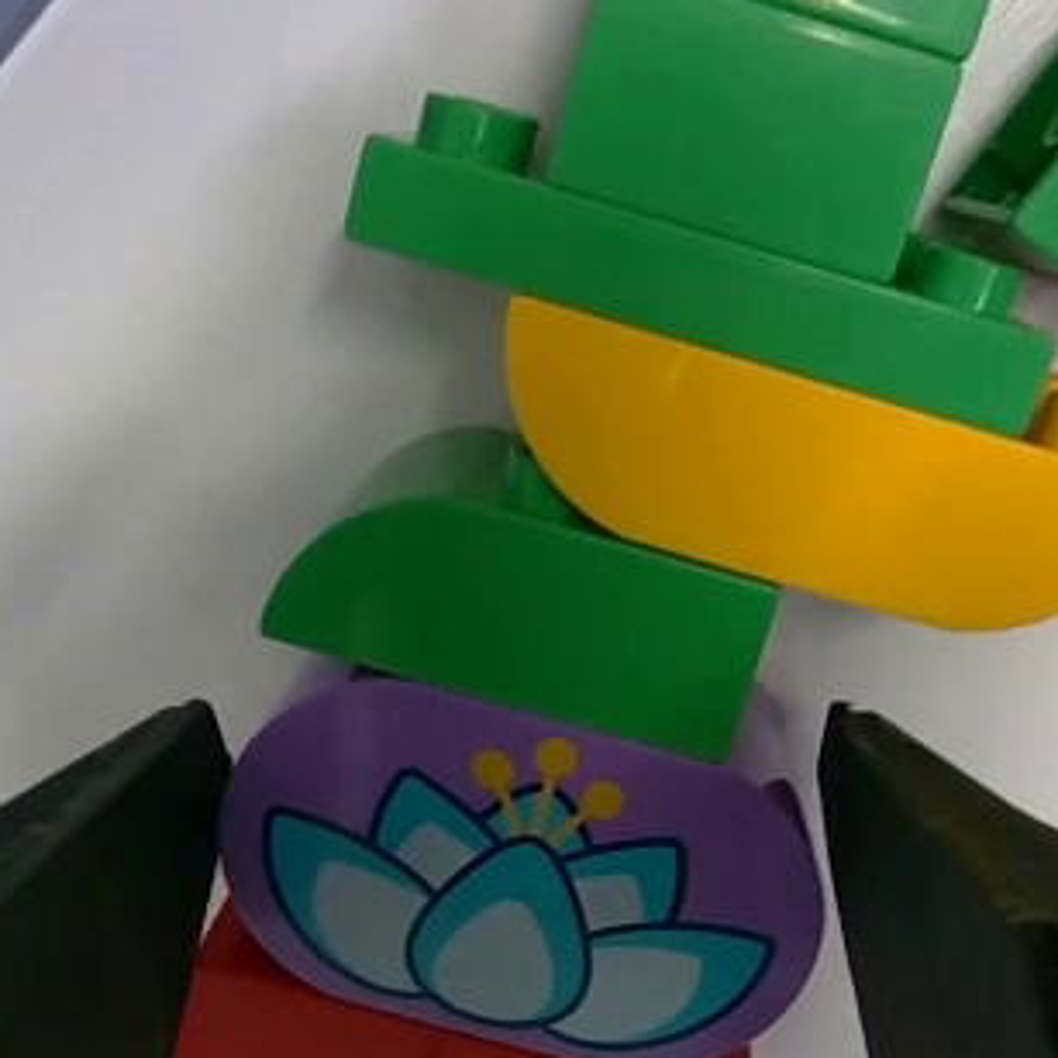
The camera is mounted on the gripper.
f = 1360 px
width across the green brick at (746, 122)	1.8 cm.
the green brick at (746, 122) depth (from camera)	11.2 cm.
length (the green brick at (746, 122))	3.0 cm.
